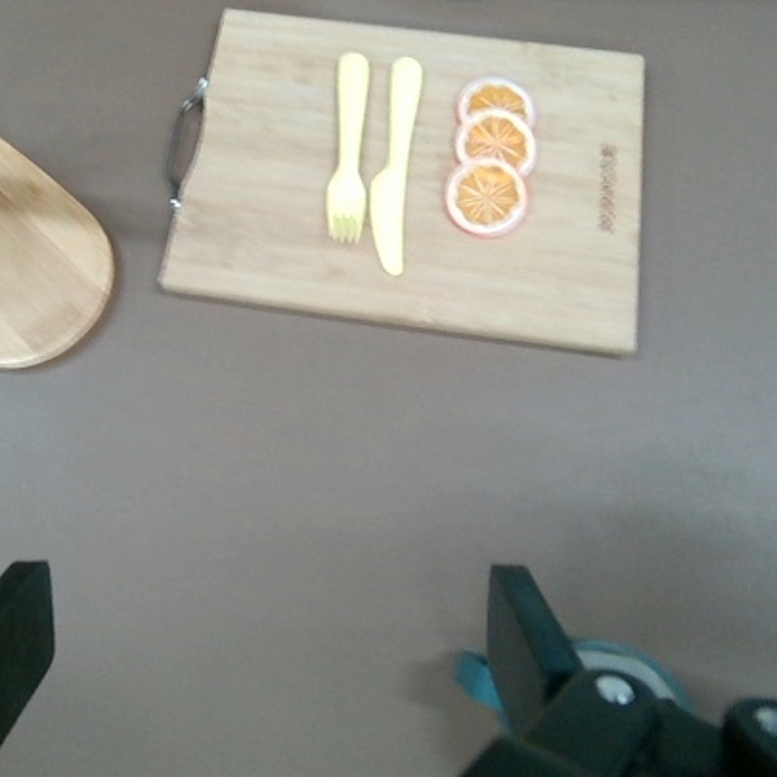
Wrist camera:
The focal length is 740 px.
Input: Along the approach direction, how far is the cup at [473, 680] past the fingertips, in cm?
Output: 26.7 centimetres
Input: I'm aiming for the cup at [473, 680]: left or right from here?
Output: Right
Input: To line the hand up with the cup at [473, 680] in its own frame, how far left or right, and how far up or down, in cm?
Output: Right: 10.5 centimetres and down: 17.6 centimetres
